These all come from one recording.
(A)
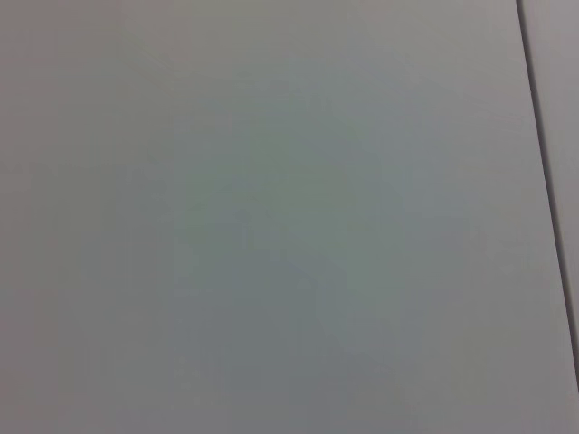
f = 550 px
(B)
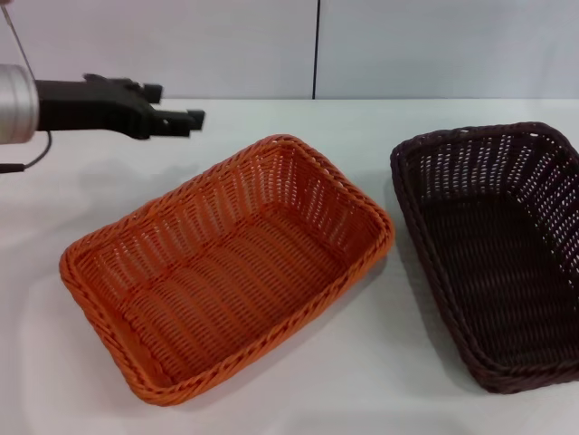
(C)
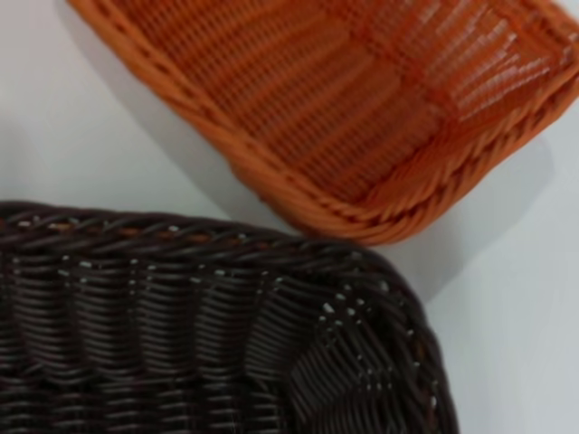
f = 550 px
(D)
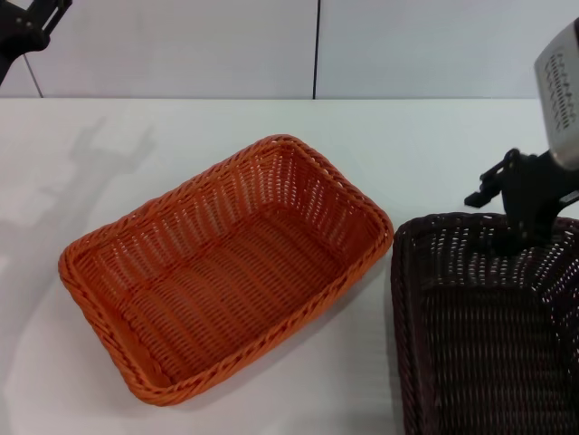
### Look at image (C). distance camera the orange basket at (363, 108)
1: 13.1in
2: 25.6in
1

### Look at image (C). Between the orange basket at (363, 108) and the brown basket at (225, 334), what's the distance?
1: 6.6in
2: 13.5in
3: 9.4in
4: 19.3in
1

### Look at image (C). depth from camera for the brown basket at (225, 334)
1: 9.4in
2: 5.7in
1

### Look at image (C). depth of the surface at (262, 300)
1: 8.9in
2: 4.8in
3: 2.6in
1

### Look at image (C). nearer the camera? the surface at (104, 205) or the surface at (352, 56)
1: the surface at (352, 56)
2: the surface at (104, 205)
2

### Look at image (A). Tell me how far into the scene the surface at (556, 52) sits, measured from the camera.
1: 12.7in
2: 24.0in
1

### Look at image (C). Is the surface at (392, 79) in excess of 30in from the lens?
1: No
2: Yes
1

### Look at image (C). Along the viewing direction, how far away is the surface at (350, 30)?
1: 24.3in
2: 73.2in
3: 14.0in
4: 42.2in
3

